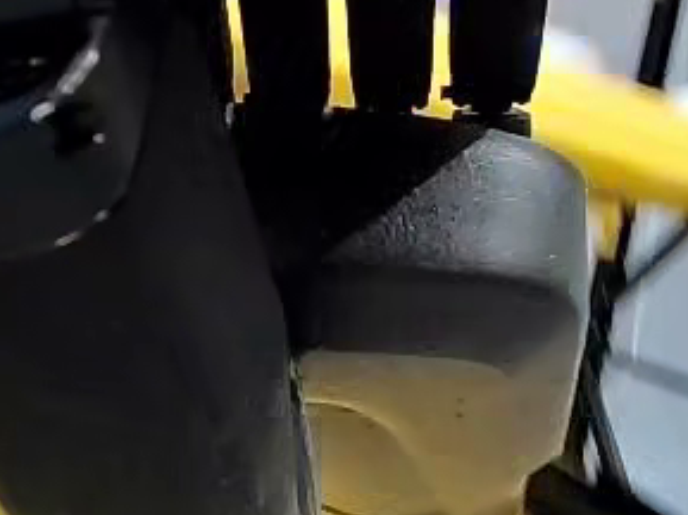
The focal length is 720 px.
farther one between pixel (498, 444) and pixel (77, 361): pixel (498, 444)
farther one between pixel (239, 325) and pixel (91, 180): pixel (239, 325)
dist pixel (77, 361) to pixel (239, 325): 1.7 cm
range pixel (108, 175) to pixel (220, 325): 2.3 cm
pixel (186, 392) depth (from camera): 7.8 cm
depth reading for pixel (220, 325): 7.7 cm
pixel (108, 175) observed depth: 6.0 cm
